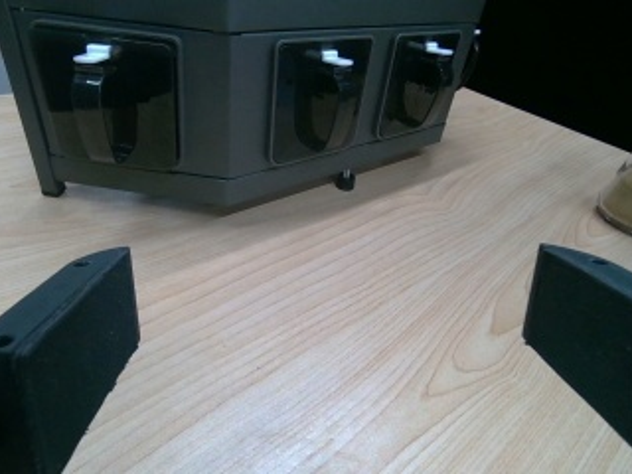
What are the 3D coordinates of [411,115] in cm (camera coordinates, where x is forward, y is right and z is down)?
(38.1, 8.2, -10.6)

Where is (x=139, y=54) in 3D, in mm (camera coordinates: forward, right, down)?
(236, -100, -103)

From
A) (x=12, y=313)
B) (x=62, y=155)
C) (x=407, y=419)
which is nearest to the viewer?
(x=12, y=313)

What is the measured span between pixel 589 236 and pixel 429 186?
0.479 ft

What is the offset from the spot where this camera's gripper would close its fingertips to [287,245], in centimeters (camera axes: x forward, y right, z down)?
(19.8, -2.2, -0.1)

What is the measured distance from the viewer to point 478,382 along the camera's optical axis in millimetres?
239

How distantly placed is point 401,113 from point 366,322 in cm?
20.1

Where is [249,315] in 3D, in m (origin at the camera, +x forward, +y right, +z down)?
(0.249, -0.039, 0.046)

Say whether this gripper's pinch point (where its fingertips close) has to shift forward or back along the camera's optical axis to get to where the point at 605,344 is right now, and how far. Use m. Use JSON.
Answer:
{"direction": "back", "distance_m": 0.030}

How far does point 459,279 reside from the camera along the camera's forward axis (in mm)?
314

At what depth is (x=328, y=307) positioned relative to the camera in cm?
26.7

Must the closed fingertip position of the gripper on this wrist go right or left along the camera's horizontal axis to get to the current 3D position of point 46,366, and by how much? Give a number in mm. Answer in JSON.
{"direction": "left", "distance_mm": 41}

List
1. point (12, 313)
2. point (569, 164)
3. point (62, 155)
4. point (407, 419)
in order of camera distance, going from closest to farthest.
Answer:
point (12, 313) → point (407, 419) → point (62, 155) → point (569, 164)

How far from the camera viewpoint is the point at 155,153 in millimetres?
272

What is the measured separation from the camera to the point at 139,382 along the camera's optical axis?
0.653 feet

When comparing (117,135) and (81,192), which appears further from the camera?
(81,192)

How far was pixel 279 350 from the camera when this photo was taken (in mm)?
231

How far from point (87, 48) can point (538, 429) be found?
312 millimetres

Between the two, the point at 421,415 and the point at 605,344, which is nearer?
the point at 605,344

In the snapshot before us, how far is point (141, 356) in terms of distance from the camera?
0.691 feet

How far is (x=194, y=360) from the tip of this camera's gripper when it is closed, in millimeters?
132

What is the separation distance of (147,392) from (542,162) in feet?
1.724

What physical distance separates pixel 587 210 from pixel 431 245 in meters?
0.215

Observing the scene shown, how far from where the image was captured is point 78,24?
0.759 feet

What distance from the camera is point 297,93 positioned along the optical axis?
285 millimetres

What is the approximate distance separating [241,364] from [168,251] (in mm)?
104

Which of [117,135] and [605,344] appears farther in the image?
[117,135]
